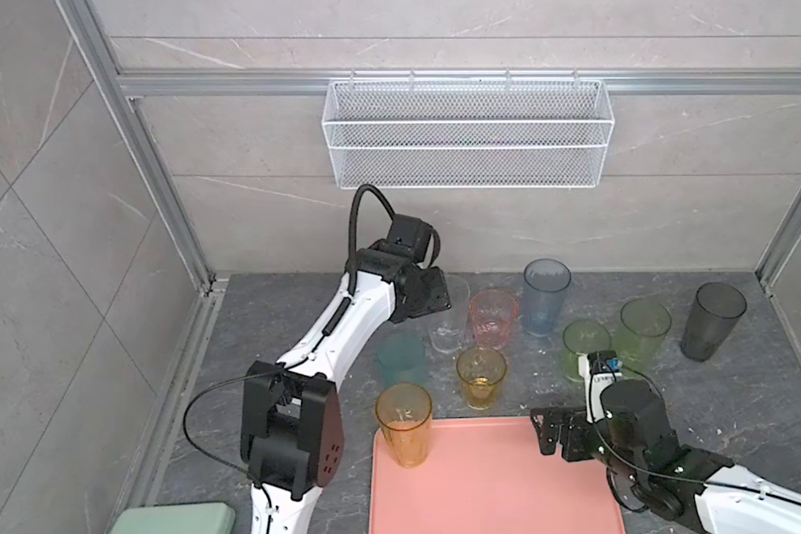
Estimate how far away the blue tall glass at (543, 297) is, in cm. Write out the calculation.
Actual size: about 15.3 cm
Opposite edges: (535, 336), (551, 258)
Size in the image = sqrt((551 - 535)^2 + (336 - 258)^2) = 80 px
Focal length: about 590 px
Distance from the camera = focal length * actual size / size in the image = 590 * 15.3 / 80 = 112.8 cm
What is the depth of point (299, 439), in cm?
59.9
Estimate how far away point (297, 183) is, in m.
1.097
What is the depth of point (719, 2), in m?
0.866
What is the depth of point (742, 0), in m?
0.864
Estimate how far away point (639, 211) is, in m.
1.156
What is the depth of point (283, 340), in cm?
113.0
